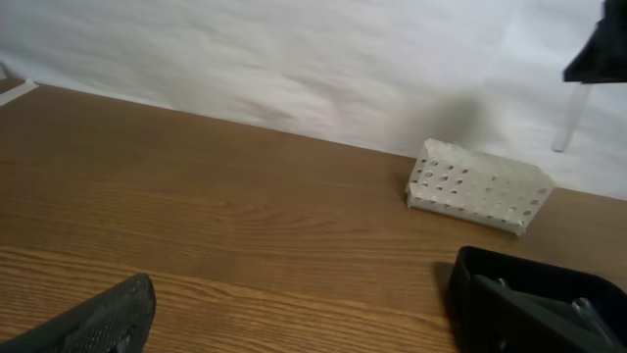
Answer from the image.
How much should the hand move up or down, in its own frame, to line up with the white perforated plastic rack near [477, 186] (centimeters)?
down by 14.6 centimeters
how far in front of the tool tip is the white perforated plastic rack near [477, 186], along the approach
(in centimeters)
35.3 centimeters
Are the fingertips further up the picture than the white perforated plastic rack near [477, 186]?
no
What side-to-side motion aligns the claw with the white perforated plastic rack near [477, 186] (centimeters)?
right by 22.8 centimeters
